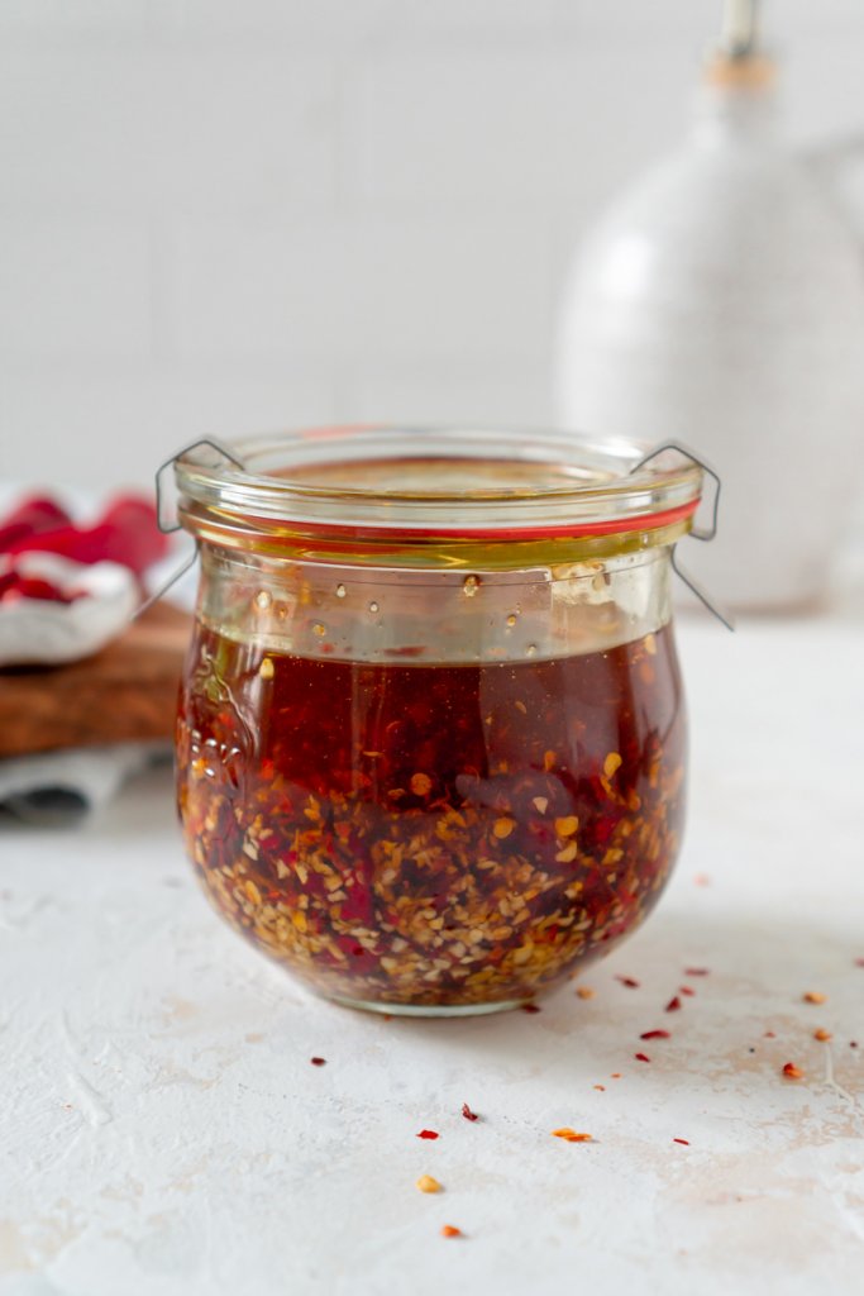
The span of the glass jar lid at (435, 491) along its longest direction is 2.8in.
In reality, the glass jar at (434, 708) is 3.0in wide.
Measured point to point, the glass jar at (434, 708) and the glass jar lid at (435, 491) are 1.1in apart.
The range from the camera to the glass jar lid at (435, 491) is 11.6in.
